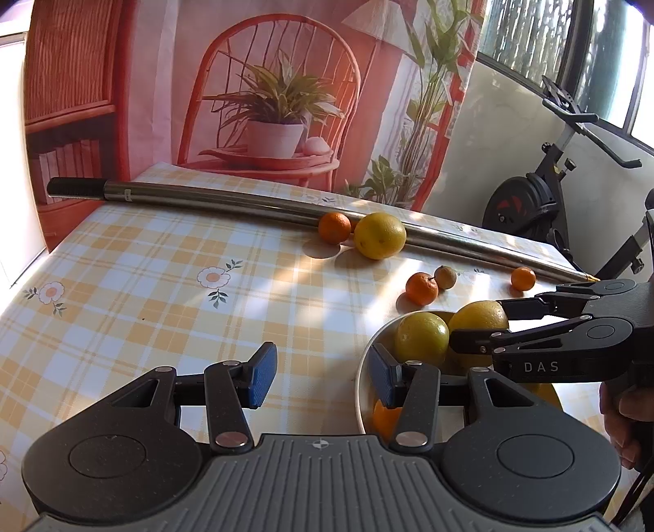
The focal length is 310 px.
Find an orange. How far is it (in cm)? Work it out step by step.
Location: (334, 228)
Endpoints: (318, 228), (351, 228)
Size in the image = 351 - 318 = 33 px
True size ≈ 3.8 cm
Depth = focal length · true size / size in the image = 310 · 3.8 / 33 = 35.7 cm
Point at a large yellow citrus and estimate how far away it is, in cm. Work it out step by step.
Location: (380, 235)
Endpoints: (372, 213), (387, 257)
Size in the image = √((387 - 372)² + (257 - 213)²) = 46 px
True size ≈ 5.1 cm
Depth = focal length · true size / size in the image = 310 · 5.1 / 46 = 34.4 cm
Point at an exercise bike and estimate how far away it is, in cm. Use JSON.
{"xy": [527, 207], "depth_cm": 109.8}
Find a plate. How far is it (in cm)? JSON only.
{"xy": [237, 156], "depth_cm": 60.3}
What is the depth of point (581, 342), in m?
0.12
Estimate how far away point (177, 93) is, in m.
0.44
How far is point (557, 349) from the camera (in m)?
0.12
